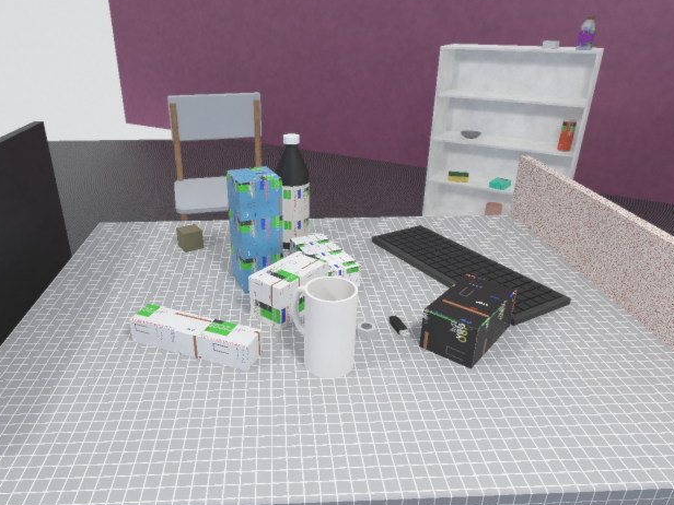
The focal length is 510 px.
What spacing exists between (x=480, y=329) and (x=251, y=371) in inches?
12.00

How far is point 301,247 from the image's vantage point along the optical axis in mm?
934

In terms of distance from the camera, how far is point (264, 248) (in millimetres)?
841

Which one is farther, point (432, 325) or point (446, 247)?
point (446, 247)

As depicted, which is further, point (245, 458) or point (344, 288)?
point (344, 288)

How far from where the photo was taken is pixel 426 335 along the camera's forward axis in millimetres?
727

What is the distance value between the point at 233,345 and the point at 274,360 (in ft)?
0.216

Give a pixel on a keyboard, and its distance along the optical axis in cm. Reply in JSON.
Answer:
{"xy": [462, 261], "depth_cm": 96.0}

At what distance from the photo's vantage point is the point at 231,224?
0.866 m

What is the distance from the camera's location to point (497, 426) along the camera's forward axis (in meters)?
0.606

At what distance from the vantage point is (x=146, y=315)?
0.716 meters

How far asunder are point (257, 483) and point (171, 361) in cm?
24.1

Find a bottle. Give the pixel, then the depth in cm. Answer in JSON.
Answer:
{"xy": [293, 190], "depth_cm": 97.3}

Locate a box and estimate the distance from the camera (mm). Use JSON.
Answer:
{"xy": [197, 337], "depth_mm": 677}

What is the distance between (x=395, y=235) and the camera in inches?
41.83

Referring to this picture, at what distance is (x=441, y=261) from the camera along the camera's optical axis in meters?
0.957

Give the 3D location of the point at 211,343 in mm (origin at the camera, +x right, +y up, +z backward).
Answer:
(-167, -122, -673)

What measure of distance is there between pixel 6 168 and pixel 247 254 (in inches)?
18.59

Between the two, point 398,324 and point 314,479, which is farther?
point 398,324

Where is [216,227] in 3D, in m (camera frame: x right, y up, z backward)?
(-0.266, 0.054, -1.116)
